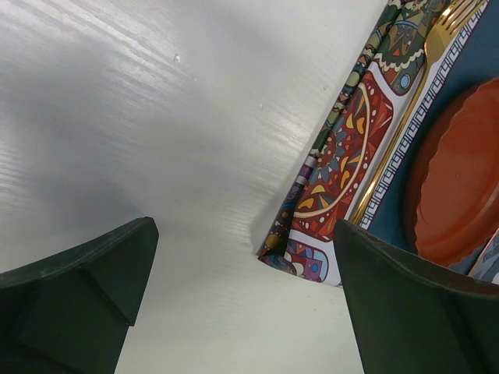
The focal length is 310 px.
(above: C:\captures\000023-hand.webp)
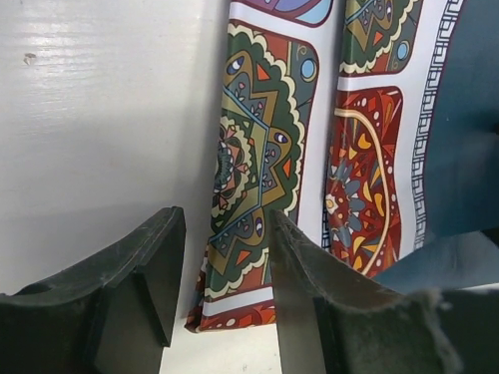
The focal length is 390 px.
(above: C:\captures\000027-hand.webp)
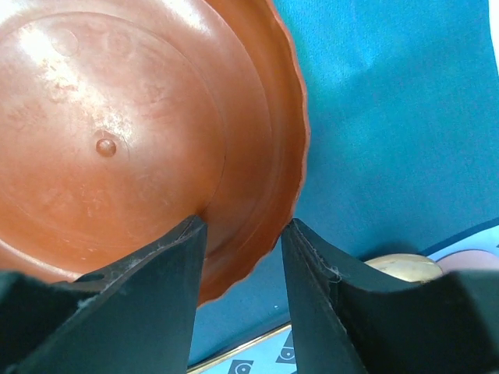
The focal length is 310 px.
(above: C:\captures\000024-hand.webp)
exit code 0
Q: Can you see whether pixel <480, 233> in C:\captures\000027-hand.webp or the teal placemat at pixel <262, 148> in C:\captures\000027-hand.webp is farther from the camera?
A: Pixel <480, 233> in C:\captures\000027-hand.webp.
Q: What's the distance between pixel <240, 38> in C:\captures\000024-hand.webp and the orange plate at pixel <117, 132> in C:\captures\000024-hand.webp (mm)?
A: 64 millimeters.
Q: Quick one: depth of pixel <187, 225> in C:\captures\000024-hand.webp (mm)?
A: 127 millimeters.
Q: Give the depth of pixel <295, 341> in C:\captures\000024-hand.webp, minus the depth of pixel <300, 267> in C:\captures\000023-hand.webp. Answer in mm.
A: -88 millimeters.
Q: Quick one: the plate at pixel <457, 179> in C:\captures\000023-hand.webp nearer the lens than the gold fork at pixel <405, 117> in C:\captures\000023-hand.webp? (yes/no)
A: No.
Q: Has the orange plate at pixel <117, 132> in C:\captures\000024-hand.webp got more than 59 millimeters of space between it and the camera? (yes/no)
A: Yes.
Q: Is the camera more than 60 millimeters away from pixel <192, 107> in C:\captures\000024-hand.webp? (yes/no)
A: Yes.
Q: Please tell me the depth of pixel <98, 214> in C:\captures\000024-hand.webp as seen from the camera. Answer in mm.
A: 147 millimeters.
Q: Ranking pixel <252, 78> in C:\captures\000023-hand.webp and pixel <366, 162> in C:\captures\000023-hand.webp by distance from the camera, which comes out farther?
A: Pixel <366, 162> in C:\captures\000023-hand.webp.
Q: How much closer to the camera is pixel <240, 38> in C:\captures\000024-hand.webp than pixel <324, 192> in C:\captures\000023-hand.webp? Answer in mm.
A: 80 millimeters.
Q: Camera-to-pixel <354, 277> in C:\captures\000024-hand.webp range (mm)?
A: 75 millimeters.
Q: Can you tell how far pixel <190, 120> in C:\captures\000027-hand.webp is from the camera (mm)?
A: 151 millimeters.
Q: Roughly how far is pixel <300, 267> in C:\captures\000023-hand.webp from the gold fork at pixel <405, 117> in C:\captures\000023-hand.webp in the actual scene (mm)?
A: 131 millimeters.
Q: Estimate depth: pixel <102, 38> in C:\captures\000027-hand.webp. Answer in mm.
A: 125 millimeters.
